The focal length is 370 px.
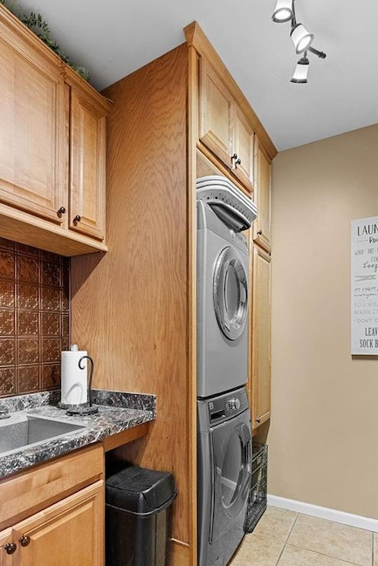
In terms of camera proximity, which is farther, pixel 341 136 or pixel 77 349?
pixel 341 136

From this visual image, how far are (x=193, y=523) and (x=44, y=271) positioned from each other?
1489mm

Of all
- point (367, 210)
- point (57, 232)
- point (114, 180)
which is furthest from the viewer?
point (367, 210)

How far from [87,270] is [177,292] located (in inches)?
24.3

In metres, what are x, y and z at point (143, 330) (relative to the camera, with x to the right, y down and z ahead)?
(-0.23, 0.24, 1.80)

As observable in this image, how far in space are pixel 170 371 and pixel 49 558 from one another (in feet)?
2.87

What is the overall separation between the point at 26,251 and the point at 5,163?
0.55 metres

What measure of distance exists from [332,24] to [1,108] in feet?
4.98

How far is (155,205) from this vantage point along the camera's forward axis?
185 centimetres

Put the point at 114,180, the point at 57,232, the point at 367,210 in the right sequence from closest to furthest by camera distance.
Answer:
the point at 57,232, the point at 114,180, the point at 367,210

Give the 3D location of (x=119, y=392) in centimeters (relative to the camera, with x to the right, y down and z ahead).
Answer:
(-36, 57, 182)

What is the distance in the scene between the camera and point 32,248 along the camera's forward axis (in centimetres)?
195

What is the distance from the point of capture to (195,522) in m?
1.59

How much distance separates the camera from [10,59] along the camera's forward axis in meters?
1.55

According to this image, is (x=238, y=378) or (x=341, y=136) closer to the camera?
(x=238, y=378)

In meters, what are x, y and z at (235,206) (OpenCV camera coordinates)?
(0.23, -0.38, 2.02)

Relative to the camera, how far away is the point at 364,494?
2.44 meters

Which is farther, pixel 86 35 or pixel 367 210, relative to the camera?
pixel 367 210

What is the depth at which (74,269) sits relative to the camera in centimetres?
212

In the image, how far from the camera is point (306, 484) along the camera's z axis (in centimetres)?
261

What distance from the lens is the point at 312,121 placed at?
269cm

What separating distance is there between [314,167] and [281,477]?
2.32 meters

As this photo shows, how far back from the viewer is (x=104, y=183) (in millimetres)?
2010
